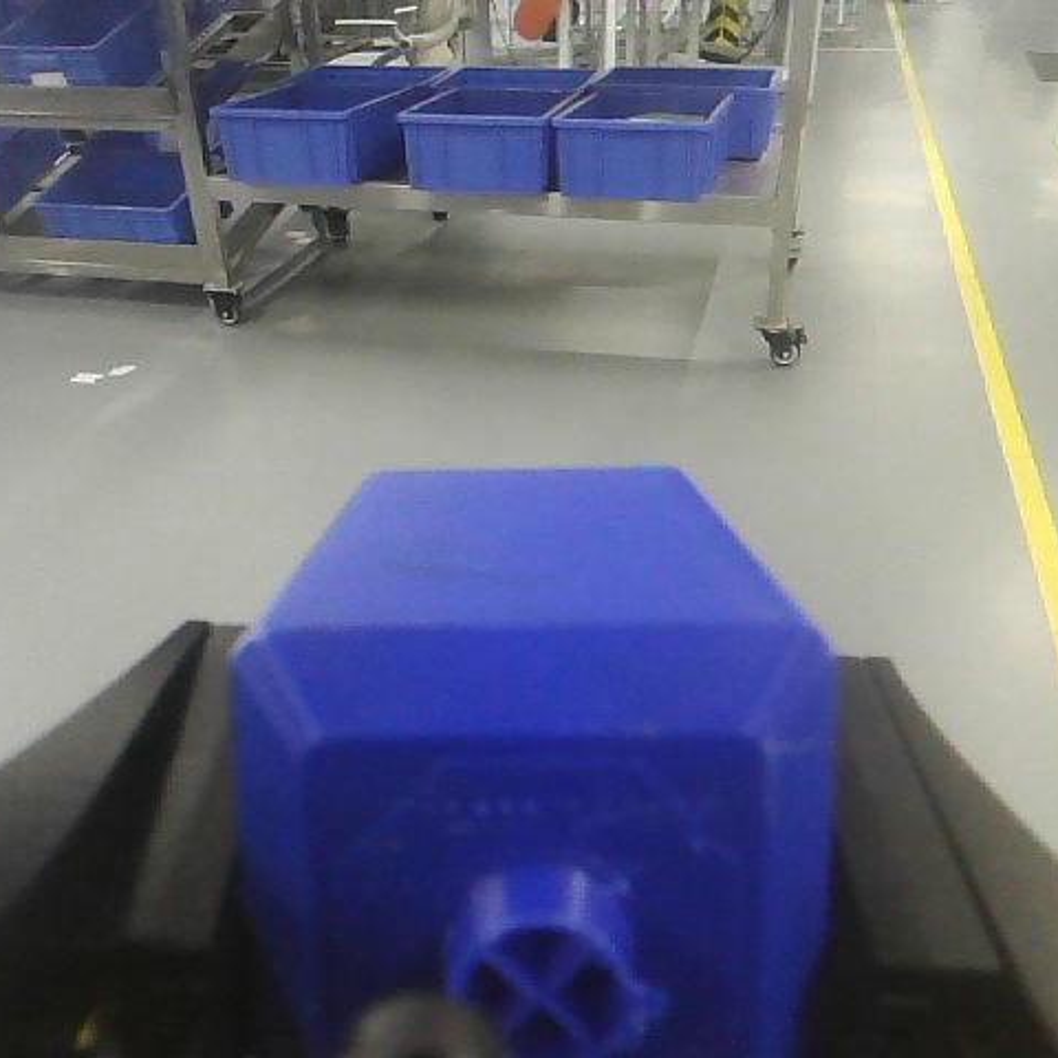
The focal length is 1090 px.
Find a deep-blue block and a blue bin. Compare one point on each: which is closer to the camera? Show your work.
Deep-blue block: at (534, 704), depth: about 7.3 cm
Blue bin: at (481, 142), depth: about 241.9 cm
Comparison: 7.3 < 241.9
Answer: deep-blue block
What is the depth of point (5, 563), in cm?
195.7
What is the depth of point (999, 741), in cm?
147.1
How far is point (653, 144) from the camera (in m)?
2.31
